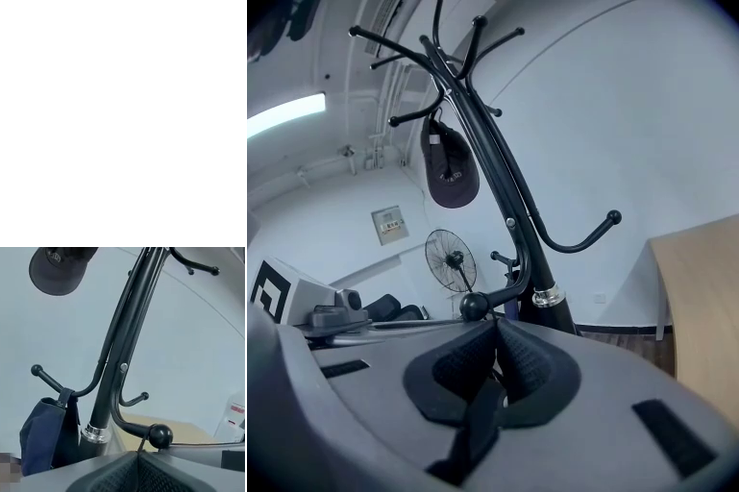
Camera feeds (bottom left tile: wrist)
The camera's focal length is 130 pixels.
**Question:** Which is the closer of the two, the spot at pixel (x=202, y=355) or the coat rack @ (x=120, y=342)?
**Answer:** The coat rack @ (x=120, y=342) sits closer.

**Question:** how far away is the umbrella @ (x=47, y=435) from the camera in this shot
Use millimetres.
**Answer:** Approximately 184 millimetres.

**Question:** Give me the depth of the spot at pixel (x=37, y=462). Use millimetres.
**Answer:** Estimated at 167 millimetres.

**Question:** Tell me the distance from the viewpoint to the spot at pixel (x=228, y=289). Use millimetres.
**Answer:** I'd estimate 1422 millimetres.

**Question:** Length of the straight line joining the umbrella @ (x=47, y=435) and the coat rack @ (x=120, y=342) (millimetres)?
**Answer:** 193 millimetres or so.

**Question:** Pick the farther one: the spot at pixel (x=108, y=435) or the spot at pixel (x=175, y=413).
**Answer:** The spot at pixel (x=175, y=413) is the farther one.

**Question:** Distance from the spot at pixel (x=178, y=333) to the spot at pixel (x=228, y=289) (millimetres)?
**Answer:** Roughly 1287 millimetres.

